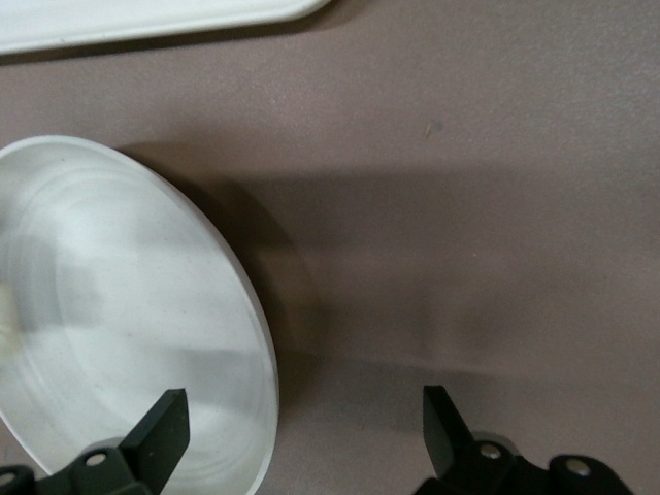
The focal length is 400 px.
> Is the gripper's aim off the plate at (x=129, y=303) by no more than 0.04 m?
No.
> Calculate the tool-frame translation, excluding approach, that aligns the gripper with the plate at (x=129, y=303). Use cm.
9.5 cm left, 2.6 cm up.
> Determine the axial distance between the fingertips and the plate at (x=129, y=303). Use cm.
4.7 cm.
